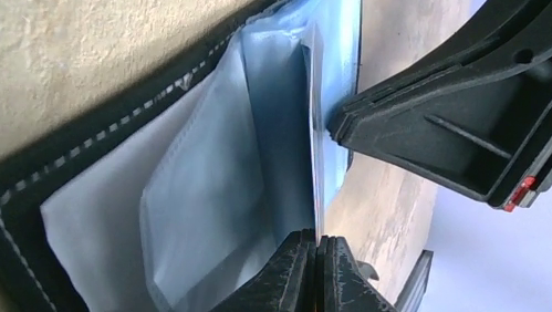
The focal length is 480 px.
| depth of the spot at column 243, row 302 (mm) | 90 |
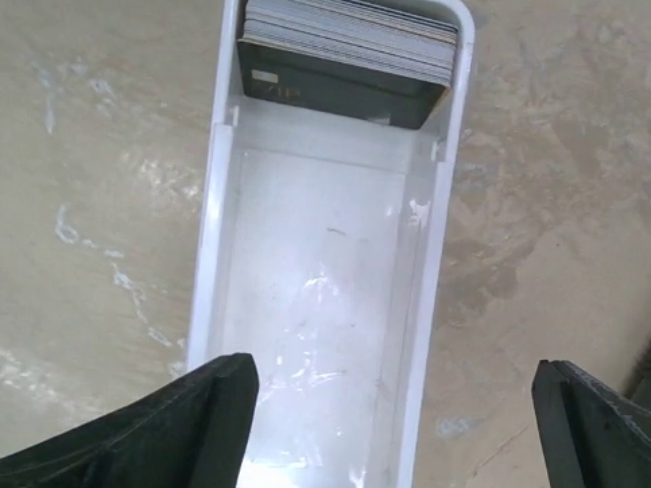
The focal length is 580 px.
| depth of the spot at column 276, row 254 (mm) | 294 |
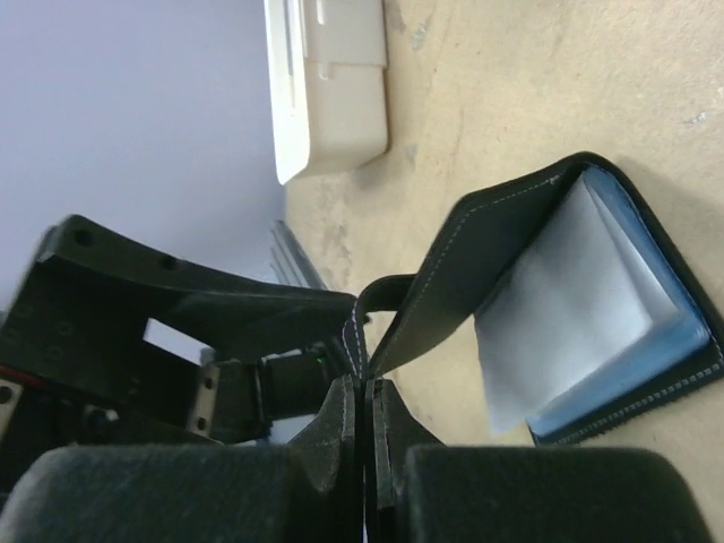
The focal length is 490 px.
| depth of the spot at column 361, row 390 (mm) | 123 |
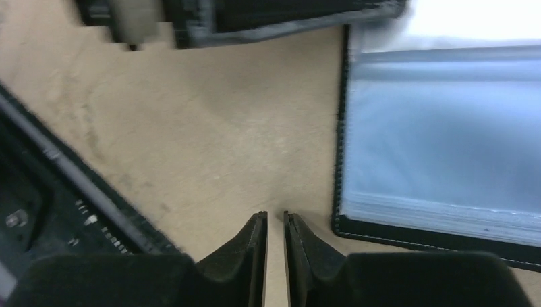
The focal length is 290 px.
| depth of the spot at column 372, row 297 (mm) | 31 |
